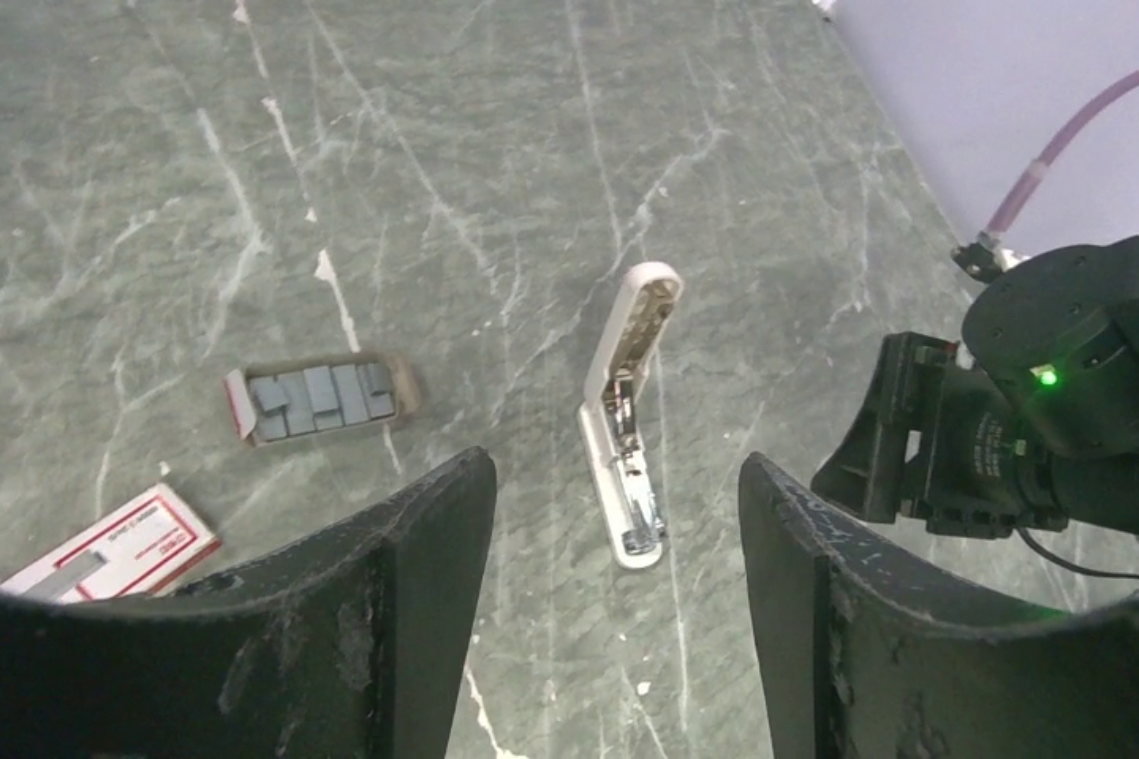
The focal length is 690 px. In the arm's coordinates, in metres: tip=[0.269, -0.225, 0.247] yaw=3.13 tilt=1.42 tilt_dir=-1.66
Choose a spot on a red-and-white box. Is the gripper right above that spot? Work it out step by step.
Red-and-white box: at (113, 546)
Going straight down, the gripper lands at: (420, 630)
Gap right in the picture ≈ -0.134 m
Gap up in the picture ≈ 0.019 m
Picture right, in the arm's axes = (cos(yaw), sin(yaw)) = (cos(3.13), sin(3.13)) = (-1.000, 0.012)
Picture up, in the arm's axes = (-sin(yaw), cos(yaw)) = (-0.012, -1.000)
Move = gap right · picture right + gap up · picture up = -0.134 · (-1.000, 0.012) + 0.019 · (-0.012, -1.000) = (0.134, -0.021) m
New position = tip + move = (0.269, -0.225) + (0.134, -0.021) = (0.403, -0.246) m
Length of the move = √(0.134² + (-0.021)²) = 0.136 m
Lined up (within 0.02 m)? 0.136 ≥ 0.02, so no
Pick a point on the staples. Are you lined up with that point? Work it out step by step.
Staples: at (310, 396)
Going straight down, the gripper lands at: (420, 630)
Gap right in the picture ≈ -0.076 m
Gap up in the picture ≈ 0.110 m
Picture right, in the arm's axes = (cos(yaw), sin(yaw)) = (cos(3.13), sin(3.13)) = (-1.000, 0.012)
Picture up, in the arm's axes = (-sin(yaw), cos(yaw)) = (-0.012, -1.000)
Move = gap right · picture right + gap up · picture up = -0.076 · (-1.000, 0.012) + 0.110 · (-0.012, -1.000) = (0.075, -0.111) m
New position = tip + move = (0.269, -0.225) + (0.075, -0.111) = (0.344, -0.336) m
Length of the move = √(0.075² + (-0.111)²) = 0.134 m
Lined up (within 0.02 m)? 0.134 ≥ 0.02, so no
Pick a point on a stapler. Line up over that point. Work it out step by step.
Stapler: at (627, 415)
Going straight down, the gripper lands at: (420, 630)
Gap right in the picture ≈ 0.090 m
Gap up in the picture ≈ 0.121 m
Picture right, in the arm's axes = (cos(yaw), sin(yaw)) = (cos(3.13), sin(3.13)) = (-1.000, 0.012)
Picture up, in the arm's axes = (-sin(yaw), cos(yaw)) = (-0.012, -1.000)
Move = gap right · picture right + gap up · picture up = 0.090 · (-1.000, 0.012) + 0.121 · (-0.012, -1.000) = (-0.091, -0.120) m
New position = tip + move = (0.269, -0.225) + (-0.091, -0.120) = (0.178, -0.345) m
Length of the move = √((-0.091)² + (-0.120)²) = 0.151 m
Lined up before moving (within 0.02 m)? 0.151 ≥ 0.02, so no
